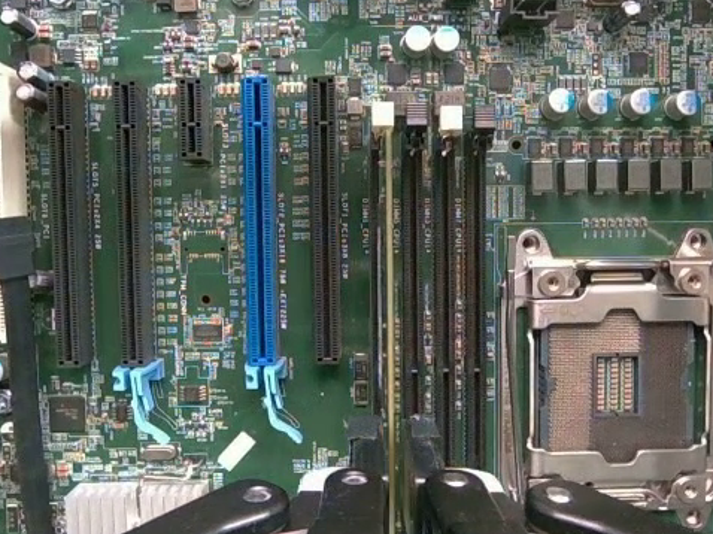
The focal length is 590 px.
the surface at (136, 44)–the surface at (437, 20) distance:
0.10 metres
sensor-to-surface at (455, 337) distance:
0.19 metres
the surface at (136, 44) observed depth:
0.19 metres
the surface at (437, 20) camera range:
0.19 metres
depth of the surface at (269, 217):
0.19 metres
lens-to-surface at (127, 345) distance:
0.19 metres
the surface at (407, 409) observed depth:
0.20 metres
